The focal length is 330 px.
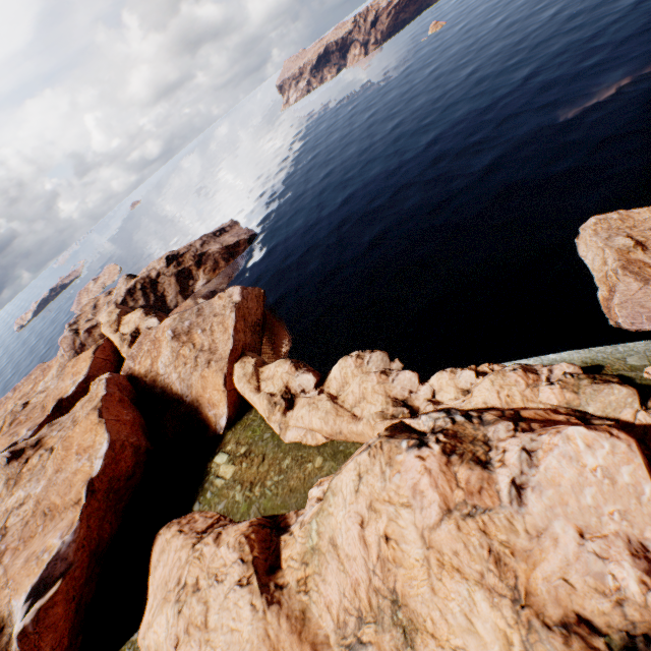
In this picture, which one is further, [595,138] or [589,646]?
[595,138]

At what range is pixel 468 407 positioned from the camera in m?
24.8

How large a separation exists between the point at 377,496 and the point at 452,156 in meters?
58.3

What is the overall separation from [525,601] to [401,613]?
19.6 ft

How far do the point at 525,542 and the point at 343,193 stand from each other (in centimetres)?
6804

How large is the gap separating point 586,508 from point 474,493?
510 centimetres

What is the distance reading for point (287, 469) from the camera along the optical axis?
31250 millimetres

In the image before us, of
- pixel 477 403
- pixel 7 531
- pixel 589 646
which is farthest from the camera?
pixel 7 531

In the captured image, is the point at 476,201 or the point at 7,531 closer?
the point at 7,531

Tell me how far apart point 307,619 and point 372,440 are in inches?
430

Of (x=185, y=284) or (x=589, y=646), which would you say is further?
(x=185, y=284)

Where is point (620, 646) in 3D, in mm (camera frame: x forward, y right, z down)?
(13148, 11936, 12964)

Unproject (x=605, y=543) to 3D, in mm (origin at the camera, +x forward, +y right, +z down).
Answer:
(15156, 13049, 10159)

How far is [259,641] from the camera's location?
1897cm

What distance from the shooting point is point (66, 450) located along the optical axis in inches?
1500

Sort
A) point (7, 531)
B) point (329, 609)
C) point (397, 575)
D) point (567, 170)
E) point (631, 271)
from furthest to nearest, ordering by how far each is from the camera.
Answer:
1. point (567, 170)
2. point (7, 531)
3. point (631, 271)
4. point (329, 609)
5. point (397, 575)

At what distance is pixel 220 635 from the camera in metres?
20.3

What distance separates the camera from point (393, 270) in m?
46.1

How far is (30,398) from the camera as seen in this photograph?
70.2 metres

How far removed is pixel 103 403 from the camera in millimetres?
41312

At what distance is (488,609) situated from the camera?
1512 cm

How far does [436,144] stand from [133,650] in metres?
79.0

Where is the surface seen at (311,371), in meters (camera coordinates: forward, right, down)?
(39.12, -1.65, 5.56)
